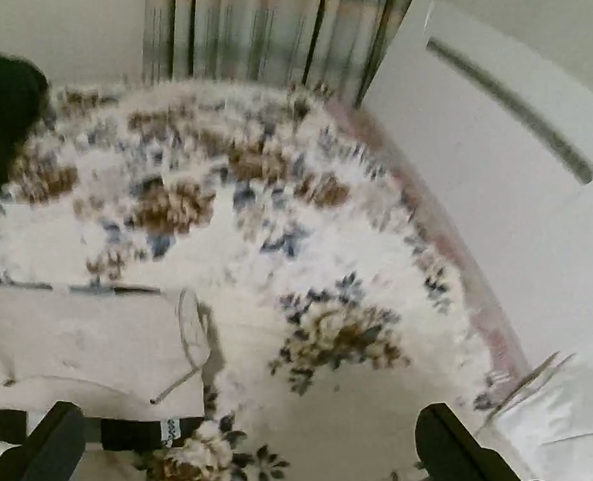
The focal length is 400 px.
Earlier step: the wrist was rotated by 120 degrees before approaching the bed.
Estimate the depth separation of the spot at (x=436, y=181) relative to the spot at (x=444, y=265). Give it in meters. Round it. Digits only. -> 0.23
Is the spot at (x=465, y=221) set back farther from the camera than the white headboard @ (x=575, y=214)? Answer yes or no. -> Yes
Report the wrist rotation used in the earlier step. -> 120 degrees
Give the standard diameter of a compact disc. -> 12 centimetres
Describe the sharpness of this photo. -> Soft and somewhat blurry.
How far is the spot at (x=120, y=461) from me, looking through this camera (meters)? Round it. Digits only. -> 0.39
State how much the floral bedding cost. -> The photo doesn't show what the bedding cost.
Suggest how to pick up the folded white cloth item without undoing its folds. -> Support it from underneath, keeping it level.
